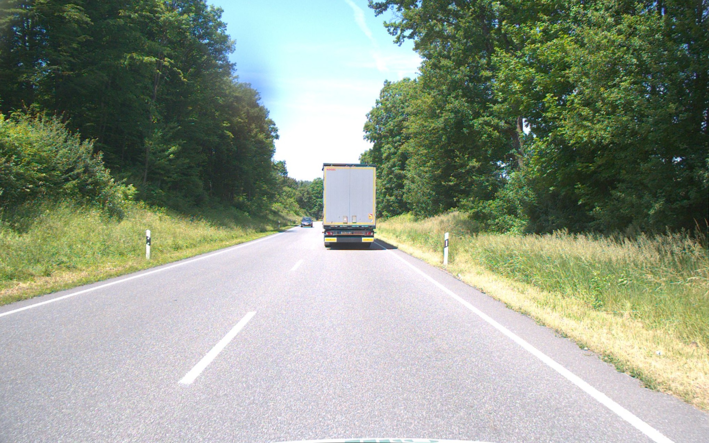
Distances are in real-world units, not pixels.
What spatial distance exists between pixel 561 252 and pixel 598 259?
105cm

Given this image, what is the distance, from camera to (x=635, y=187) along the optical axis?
15.2 metres

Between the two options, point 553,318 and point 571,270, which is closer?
point 553,318

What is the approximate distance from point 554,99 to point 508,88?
158cm

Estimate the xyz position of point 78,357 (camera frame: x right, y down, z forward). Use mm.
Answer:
(-3067, 1444, 6491)

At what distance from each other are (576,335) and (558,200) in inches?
553

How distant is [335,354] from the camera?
6725 mm

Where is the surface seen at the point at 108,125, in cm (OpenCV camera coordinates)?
(-2134, -749, 5055)

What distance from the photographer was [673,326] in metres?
8.91

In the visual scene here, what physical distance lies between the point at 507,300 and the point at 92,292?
8.16 meters

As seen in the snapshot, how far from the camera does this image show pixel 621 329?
7804 millimetres

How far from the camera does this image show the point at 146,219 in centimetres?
3303

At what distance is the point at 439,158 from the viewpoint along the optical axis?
163 feet

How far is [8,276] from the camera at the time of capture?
46.3 feet

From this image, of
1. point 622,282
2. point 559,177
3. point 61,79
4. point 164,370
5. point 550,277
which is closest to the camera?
point 164,370

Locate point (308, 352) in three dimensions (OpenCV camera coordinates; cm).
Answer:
(-60, 148, 689)

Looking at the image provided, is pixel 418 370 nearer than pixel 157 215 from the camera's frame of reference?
Yes

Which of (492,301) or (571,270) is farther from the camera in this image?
(571,270)

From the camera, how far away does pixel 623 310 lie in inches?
399

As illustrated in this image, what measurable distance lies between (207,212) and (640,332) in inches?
2244

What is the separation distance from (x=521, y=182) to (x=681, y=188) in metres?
13.5

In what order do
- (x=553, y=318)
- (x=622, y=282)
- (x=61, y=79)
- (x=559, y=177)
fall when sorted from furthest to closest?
(x=61, y=79)
(x=559, y=177)
(x=622, y=282)
(x=553, y=318)

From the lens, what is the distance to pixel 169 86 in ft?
180
